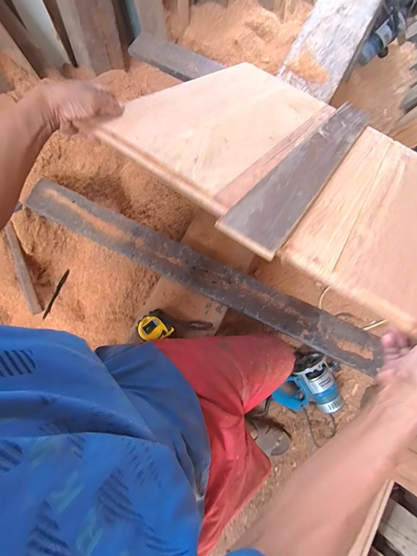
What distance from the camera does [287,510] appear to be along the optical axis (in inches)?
13.12

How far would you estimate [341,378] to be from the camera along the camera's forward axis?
49.47 inches

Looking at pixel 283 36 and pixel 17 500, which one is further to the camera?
pixel 283 36

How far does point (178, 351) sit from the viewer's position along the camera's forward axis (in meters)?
0.584

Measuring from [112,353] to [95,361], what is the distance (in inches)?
5.32

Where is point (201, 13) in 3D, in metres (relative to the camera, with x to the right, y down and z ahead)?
(-0.030, -1.112, 1.286)

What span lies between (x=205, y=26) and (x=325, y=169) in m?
1.174

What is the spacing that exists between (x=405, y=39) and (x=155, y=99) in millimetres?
1684

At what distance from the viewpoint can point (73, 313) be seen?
2.630 ft

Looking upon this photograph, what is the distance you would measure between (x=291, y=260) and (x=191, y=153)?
0.785ft

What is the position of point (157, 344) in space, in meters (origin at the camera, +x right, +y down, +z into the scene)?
(-0.099, 0.130, 0.596)

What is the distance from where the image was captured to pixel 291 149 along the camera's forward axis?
0.588 meters

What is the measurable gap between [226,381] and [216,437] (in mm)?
99

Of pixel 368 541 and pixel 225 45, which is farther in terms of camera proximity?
pixel 225 45

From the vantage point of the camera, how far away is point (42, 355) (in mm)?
341

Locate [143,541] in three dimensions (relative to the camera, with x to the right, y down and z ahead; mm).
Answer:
(-59, 240, 279)

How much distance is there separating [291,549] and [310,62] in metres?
1.097

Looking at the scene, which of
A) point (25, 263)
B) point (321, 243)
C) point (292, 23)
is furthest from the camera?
point (292, 23)

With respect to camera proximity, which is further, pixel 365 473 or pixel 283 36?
pixel 283 36

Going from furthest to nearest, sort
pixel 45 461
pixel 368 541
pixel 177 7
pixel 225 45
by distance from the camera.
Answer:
1. pixel 225 45
2. pixel 177 7
3. pixel 368 541
4. pixel 45 461

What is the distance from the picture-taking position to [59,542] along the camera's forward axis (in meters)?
0.217

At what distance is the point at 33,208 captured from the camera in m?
0.751

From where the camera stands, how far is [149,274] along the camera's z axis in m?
0.799
